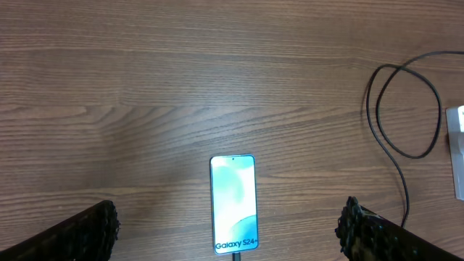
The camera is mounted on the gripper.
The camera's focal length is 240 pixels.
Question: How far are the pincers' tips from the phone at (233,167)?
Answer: 12in

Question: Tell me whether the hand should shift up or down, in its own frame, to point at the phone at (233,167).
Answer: down

